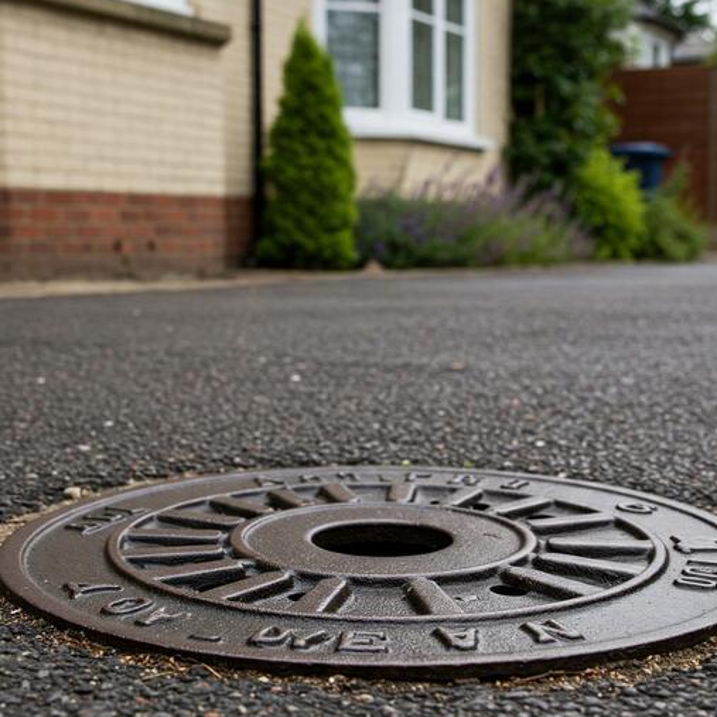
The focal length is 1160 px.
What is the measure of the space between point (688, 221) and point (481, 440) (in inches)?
520

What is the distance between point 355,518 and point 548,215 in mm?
11366

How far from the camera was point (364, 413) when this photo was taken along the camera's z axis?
10.2 feet

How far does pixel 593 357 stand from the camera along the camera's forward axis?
4.27 meters

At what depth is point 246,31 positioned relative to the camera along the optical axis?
404 inches

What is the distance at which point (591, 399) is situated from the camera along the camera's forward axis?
3.34 m

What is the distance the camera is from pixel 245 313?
585 cm

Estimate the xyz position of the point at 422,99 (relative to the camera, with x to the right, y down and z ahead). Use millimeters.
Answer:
(673, -2738, 12205)

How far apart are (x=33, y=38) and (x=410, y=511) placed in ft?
21.2

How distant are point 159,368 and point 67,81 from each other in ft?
15.1

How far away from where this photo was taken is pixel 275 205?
980cm

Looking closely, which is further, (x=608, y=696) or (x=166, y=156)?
(x=166, y=156)

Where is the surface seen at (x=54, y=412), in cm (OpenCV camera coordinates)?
(-81, 14, 310)

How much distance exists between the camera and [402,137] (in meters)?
11.3

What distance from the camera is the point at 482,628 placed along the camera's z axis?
1.45 metres

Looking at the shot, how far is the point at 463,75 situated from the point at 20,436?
10783 mm

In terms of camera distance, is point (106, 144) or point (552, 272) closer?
point (106, 144)

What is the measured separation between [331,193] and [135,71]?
196cm

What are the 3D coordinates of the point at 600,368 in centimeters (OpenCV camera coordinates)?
(83, 3, 397)

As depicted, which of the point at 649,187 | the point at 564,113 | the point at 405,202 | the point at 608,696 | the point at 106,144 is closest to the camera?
the point at 608,696

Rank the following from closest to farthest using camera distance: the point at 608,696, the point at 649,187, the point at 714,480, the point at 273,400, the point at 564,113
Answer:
the point at 608,696, the point at 714,480, the point at 273,400, the point at 564,113, the point at 649,187

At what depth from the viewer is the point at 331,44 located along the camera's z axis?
11395mm

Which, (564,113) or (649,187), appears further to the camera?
(649,187)
